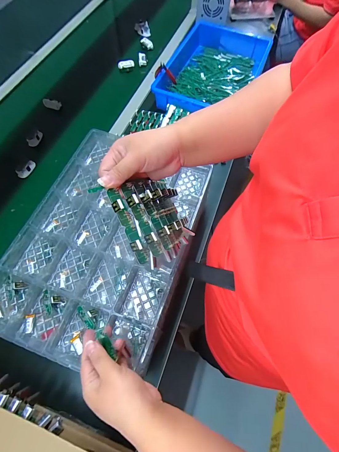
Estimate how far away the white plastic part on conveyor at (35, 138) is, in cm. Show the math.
Edge pixels: (27, 145), (42, 133)
True size: about 5.6 cm
Size in pixels = sqrt((42 - 27)^2 + (145 - 133)^2) = 19 px
Focal length: about 240 px
Depth = focal length * true size / size in pixels = 240 * 5.6 / 19 = 70.7 cm
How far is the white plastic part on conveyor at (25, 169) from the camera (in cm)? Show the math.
Edge pixels: (33, 161), (18, 177)
True size: about 6.4 cm
Size in pixels = sqrt((33 - 18)^2 + (177 - 161)^2) = 22 px
Depth = focal length * true size / size in pixels = 240 * 6.4 / 22 = 69.8 cm
